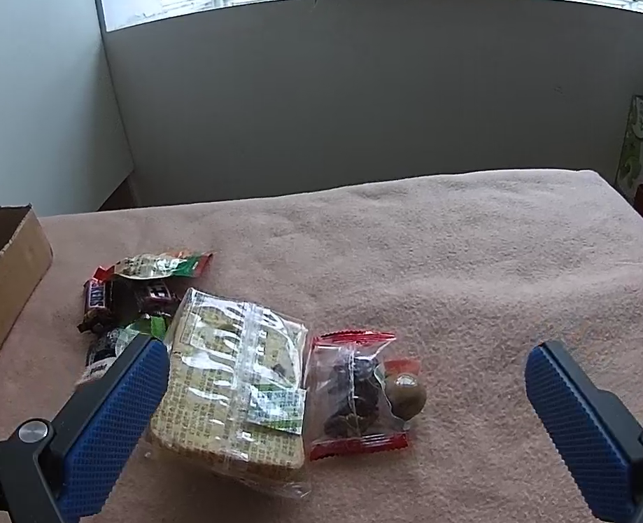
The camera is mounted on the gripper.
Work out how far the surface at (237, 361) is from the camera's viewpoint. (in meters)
Approx. 0.233 meters
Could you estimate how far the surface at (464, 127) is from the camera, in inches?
Approx. 30.7 inches
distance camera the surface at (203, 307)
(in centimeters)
Approx. 24.9 centimeters
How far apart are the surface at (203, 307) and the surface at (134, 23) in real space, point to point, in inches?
Approx. 29.7 inches
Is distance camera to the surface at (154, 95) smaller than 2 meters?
Yes
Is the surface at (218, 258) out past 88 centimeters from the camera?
No
